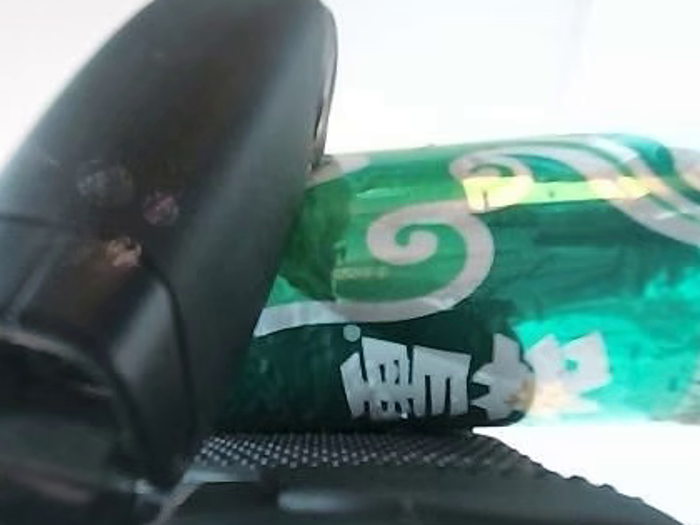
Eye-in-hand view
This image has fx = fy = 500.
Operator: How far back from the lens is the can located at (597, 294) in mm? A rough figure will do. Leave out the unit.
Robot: 84
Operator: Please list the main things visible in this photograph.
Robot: Black gripper fingers and a shiny green cylindrical item
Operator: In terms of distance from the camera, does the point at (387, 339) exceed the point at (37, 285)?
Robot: yes
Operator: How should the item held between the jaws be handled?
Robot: It should be held with a steady, moderate grip so that its smooth, rounded surface neither slips nor becomes dented.
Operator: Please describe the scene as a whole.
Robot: A shiny green cylindrical item lies sideways between two black gripper fingers, one of which has a textured surface. The item is decorated with pale swirls and white characters. The background is bright and almost entirely white.
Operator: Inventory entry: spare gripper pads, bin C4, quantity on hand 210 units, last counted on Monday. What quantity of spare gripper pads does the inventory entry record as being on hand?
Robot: The entry records 210 units on hand.
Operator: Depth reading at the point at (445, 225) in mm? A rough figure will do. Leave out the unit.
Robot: 83
